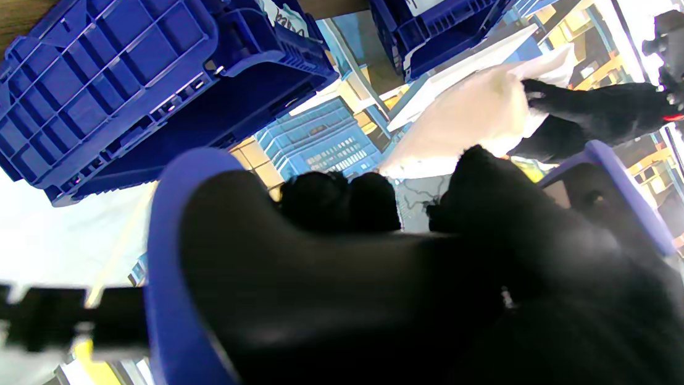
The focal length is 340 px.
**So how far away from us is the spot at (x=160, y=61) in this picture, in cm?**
The depth is 25.9 cm.

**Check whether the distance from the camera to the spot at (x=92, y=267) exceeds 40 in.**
no

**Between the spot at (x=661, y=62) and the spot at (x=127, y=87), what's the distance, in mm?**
approx 437 mm

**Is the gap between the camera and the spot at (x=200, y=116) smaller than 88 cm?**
yes

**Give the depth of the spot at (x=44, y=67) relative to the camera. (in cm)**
28.0 cm, roughly.

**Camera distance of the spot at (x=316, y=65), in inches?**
That's 14.1 in.

